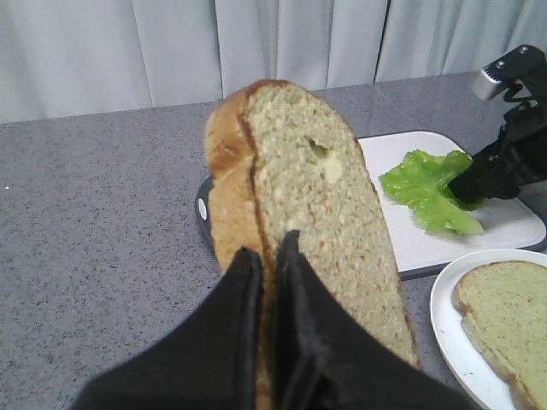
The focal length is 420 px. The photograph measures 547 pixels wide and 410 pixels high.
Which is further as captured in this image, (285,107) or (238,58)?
(238,58)

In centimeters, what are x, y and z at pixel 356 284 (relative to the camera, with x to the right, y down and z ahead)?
(3.2, 3.8, 16.3)

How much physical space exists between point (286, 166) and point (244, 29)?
0.557 meters

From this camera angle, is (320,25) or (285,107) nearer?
(285,107)

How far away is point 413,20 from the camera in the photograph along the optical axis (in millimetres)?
724

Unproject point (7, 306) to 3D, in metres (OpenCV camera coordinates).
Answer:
(-0.235, 0.106, 0.372)

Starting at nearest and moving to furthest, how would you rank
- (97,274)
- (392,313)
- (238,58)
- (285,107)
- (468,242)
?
(285,107)
(392,313)
(97,274)
(468,242)
(238,58)

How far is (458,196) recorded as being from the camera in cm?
46.4

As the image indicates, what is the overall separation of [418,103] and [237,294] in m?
0.675

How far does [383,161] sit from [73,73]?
1.534ft

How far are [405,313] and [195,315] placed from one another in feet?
0.462

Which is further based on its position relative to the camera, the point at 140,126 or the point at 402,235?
the point at 140,126

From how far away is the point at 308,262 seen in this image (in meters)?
0.112

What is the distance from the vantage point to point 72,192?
1.652 feet

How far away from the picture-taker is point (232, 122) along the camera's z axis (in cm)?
13.3

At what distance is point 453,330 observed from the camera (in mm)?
348

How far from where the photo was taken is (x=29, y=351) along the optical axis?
1.109ft

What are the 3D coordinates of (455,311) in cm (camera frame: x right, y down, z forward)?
(15.5, 10.7, 36.2)

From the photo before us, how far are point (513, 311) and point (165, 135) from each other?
0.478 meters

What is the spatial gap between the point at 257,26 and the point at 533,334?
1.762 feet

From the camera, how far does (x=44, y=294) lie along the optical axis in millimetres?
384

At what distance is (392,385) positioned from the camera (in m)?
0.061

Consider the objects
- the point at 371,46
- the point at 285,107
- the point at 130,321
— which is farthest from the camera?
the point at 371,46
